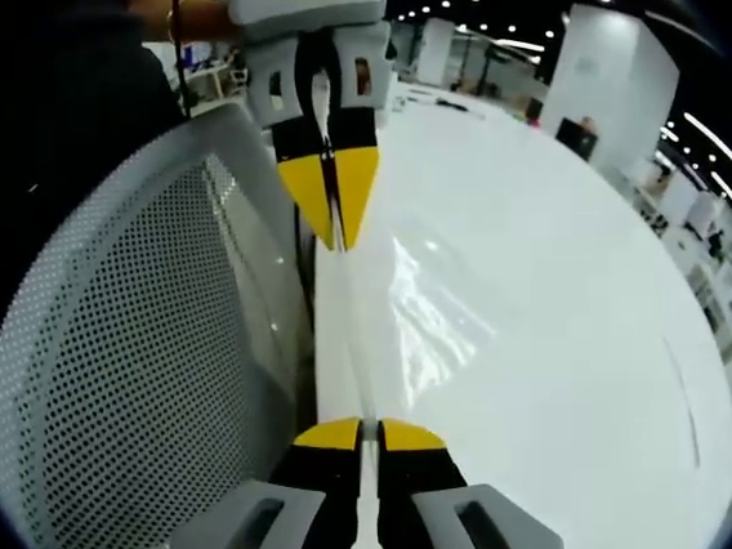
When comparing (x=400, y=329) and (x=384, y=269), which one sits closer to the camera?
(x=400, y=329)

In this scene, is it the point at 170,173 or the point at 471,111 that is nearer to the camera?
the point at 170,173

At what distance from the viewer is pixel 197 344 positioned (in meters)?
0.146

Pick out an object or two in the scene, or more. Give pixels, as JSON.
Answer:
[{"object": "clear resealable bag", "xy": [437, 312]}]

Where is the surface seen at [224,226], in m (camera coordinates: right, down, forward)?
(-0.111, -0.039, 0.194)

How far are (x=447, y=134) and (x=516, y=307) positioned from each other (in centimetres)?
54.4

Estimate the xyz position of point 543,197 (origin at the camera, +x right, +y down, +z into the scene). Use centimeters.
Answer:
(36.5, -16.4, 46.5)

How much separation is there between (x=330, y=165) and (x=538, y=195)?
52.3 centimetres

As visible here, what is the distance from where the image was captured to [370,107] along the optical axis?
11.3 centimetres

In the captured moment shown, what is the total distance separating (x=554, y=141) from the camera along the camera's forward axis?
1050 millimetres

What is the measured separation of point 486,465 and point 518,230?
0.324 m

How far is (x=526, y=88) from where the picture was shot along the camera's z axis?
10.818ft

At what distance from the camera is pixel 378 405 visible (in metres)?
0.179

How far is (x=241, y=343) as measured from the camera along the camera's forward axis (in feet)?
0.614

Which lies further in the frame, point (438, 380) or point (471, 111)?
point (471, 111)

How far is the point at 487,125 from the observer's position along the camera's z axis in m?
0.825

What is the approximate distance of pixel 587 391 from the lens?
0.633 feet

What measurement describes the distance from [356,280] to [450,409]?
0.462 feet
